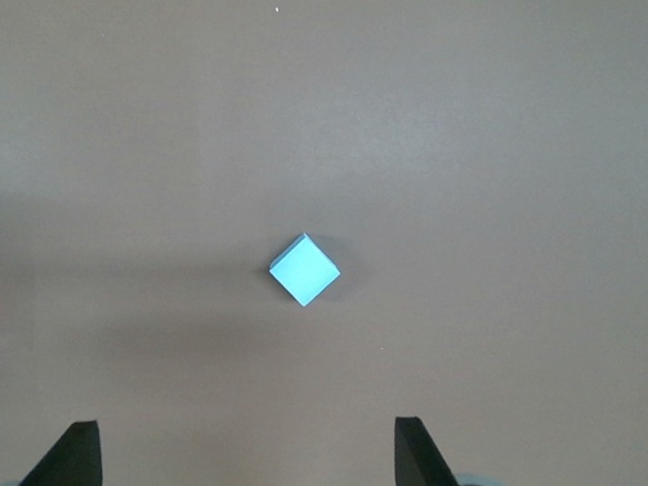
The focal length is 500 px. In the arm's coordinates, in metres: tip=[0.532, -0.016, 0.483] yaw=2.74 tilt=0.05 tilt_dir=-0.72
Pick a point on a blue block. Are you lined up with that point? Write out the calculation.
Blue block: at (302, 268)
Going straight down, the gripper lands at: (285, 259)
Offset right in the image ≈ 0.019 m
Offset up in the image ≈ -0.011 m
Image right, in the arm's axes = (cos(yaw), sin(yaw)) = (cos(2.74), sin(2.74)) = (-0.920, 0.391)
Image up, in the arm's axes = (-sin(yaw), cos(yaw)) = (-0.391, -0.920)
Move = offset right · image right + offset up · image up = 0.019 · (-0.920, 0.391) + (-0.011) · (-0.391, -0.920) = (-0.013, 0.018) m
Target = tip + move = (0.532, -0.016) + (-0.013, 0.018) = (0.519, 0.002) m
Distance to move = √((-0.013)² + 0.018²) = 0.022 m
Lined up (within 0.02 m)? 0.022 ≥ 0.02, so no
